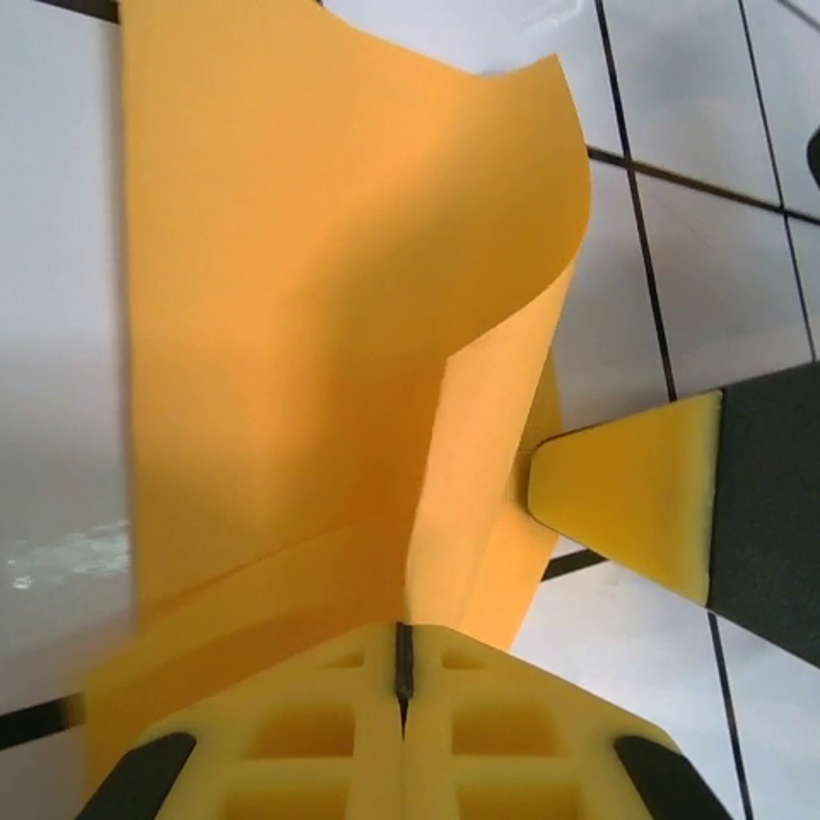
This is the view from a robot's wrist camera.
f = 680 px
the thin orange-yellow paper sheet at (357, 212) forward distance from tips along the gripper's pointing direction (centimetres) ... 6.0
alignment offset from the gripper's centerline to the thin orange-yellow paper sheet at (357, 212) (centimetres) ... 0.9 left, 5.0 up
